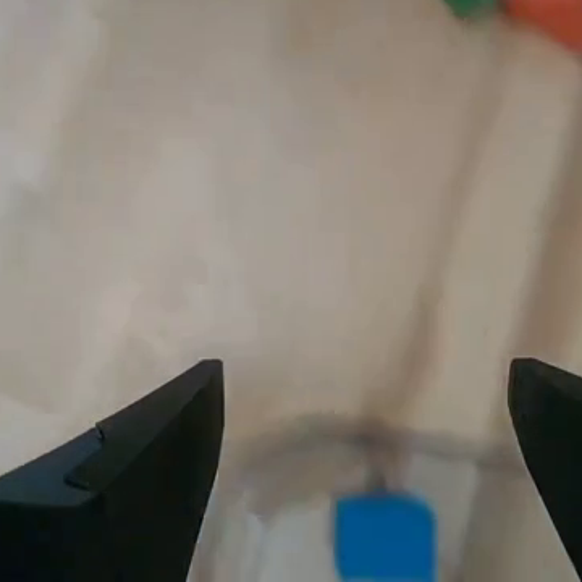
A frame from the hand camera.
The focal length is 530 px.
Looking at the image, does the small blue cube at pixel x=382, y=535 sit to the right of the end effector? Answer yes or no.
Yes
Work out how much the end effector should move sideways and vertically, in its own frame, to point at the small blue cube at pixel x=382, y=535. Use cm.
Right 1.7cm, then down 10.2cm.
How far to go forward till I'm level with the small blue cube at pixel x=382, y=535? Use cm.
About 6.4cm.
